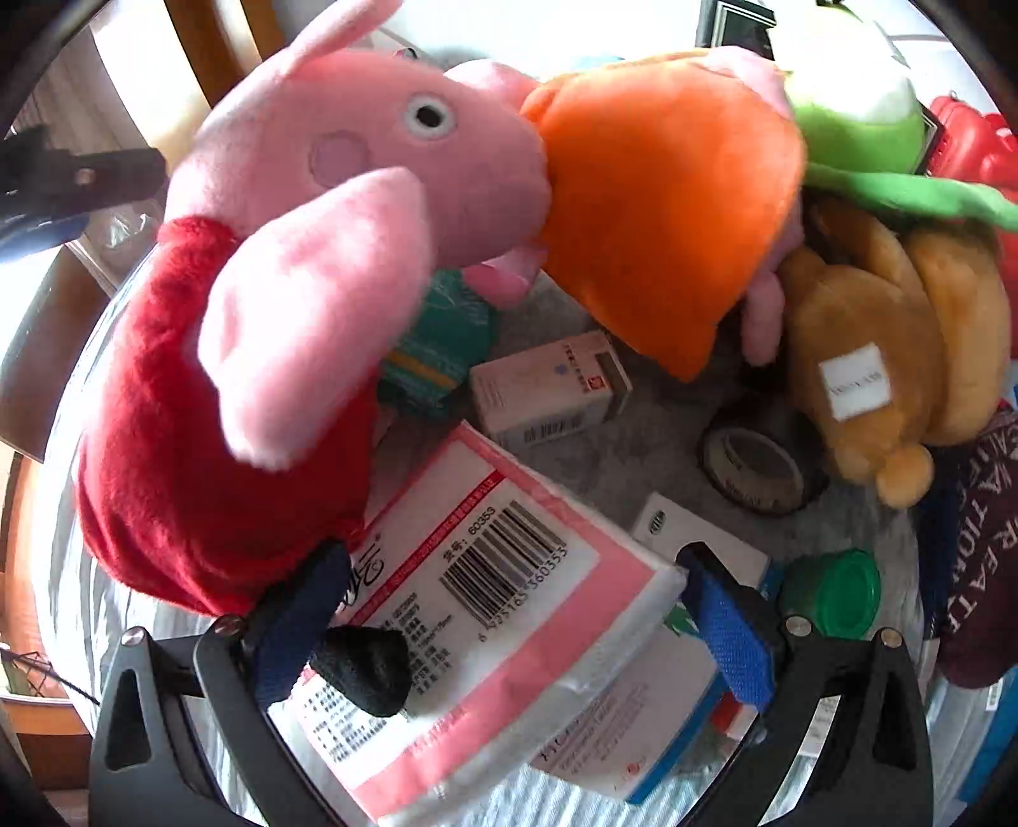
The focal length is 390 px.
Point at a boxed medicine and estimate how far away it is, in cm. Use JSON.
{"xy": [549, 392], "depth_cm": 15.0}
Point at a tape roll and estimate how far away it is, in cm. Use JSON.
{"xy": [765, 472], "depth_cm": 14.9}
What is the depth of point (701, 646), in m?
0.13
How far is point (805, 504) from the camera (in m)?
0.12
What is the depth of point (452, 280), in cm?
14.9
